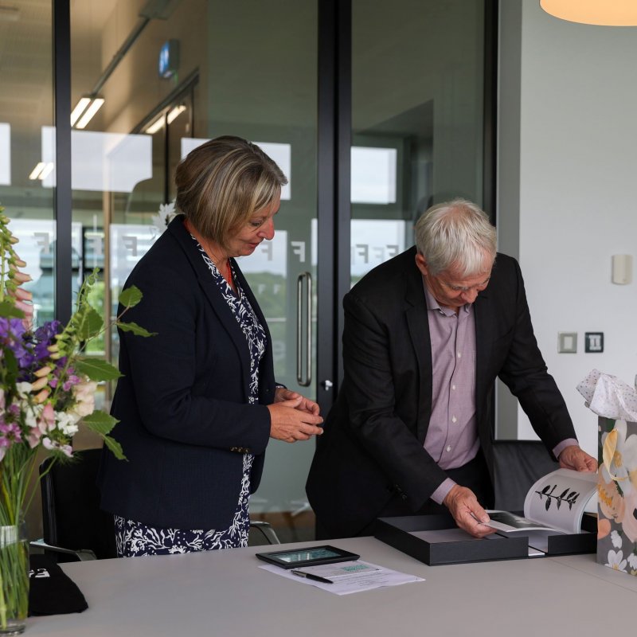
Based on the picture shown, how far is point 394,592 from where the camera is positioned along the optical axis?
1832 millimetres

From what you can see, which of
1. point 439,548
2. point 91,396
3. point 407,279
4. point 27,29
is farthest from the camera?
point 27,29

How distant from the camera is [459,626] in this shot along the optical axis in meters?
1.66

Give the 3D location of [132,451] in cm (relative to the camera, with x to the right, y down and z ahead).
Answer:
(-43, 31, 215)

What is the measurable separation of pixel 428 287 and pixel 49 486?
44.9 inches

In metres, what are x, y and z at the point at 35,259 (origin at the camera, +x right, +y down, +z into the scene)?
(-1.16, -0.24, 3.80)

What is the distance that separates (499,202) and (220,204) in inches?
98.2

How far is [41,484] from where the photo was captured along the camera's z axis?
7.89 ft

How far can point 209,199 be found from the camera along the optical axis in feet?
7.13

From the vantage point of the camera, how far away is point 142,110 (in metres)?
3.97

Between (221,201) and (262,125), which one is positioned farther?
(262,125)

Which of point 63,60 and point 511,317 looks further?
point 63,60

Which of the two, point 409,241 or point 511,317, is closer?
point 511,317

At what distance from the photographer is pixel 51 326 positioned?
1496 millimetres

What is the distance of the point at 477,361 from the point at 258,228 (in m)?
0.75

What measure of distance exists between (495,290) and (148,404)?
43.3 inches

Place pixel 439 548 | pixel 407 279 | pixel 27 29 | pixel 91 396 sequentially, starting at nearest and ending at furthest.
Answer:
1. pixel 91 396
2. pixel 439 548
3. pixel 407 279
4. pixel 27 29

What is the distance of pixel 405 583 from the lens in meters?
1.90

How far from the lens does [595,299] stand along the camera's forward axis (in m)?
4.30

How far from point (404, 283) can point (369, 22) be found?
209 cm

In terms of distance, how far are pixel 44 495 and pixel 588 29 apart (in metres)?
3.22

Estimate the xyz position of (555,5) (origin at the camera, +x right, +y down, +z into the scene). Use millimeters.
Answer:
(606, -802, 2361)

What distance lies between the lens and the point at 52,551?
236cm
